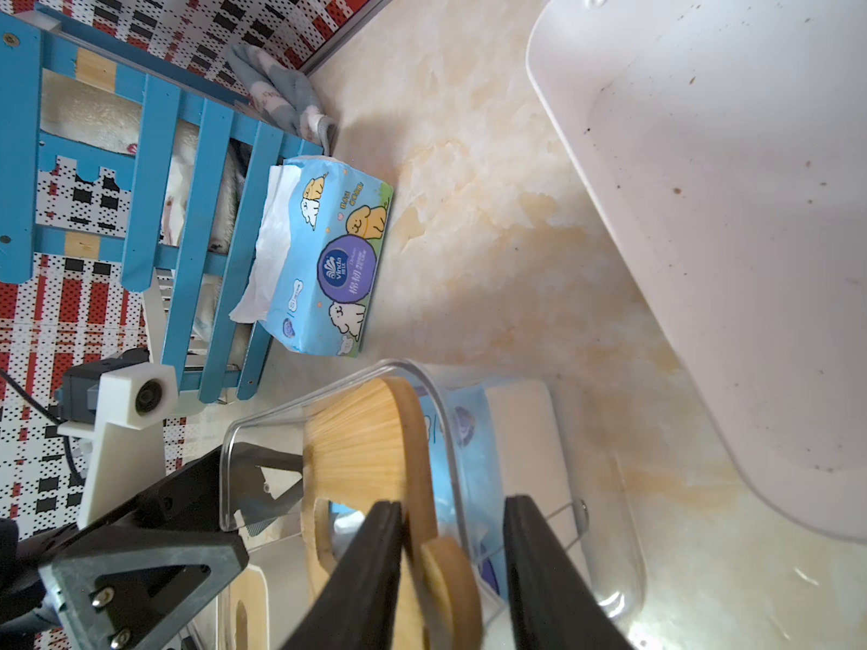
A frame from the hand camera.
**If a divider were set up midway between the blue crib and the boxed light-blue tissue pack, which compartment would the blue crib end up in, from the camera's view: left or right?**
left

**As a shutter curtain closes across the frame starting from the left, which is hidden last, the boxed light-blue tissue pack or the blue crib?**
the boxed light-blue tissue pack

